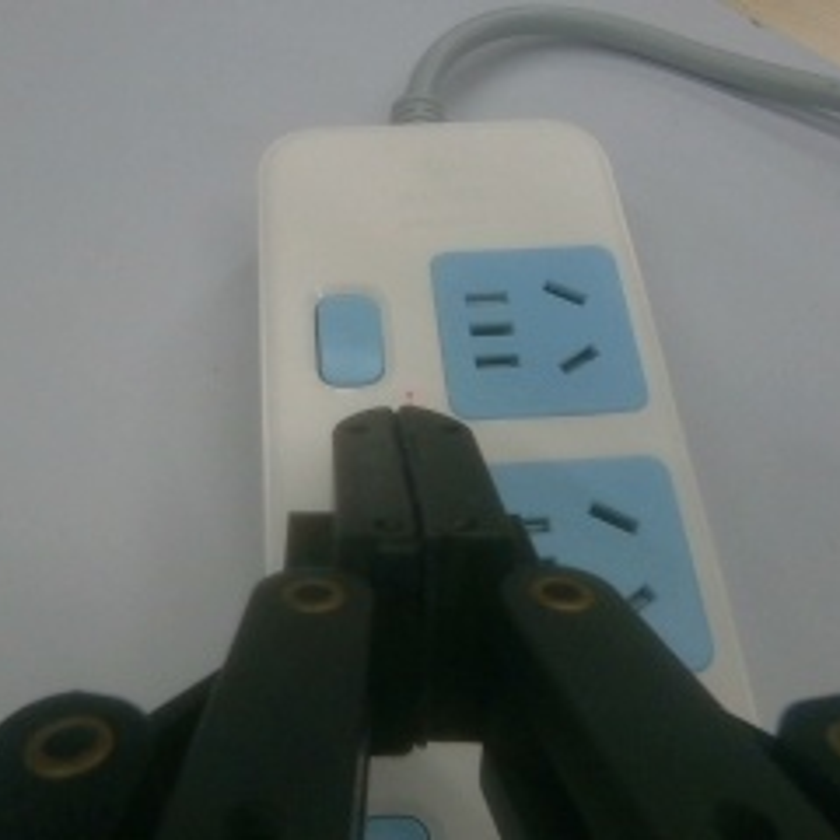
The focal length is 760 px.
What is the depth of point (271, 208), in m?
0.15
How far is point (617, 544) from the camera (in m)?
0.12
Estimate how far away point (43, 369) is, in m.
0.17
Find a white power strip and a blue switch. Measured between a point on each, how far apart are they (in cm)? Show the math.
White power strip: at (463, 194), depth ≈ 14.8 cm
Blue switch: at (348, 337), depth ≈ 13.5 cm
Difference across the image ≈ 3.7 cm
Depth difference = 14.8 − 13.5 = 1.3 cm
Total distance = √(difference across the image² + depth difference²) = √(3.7² + 1.3²) = 3.9 cm
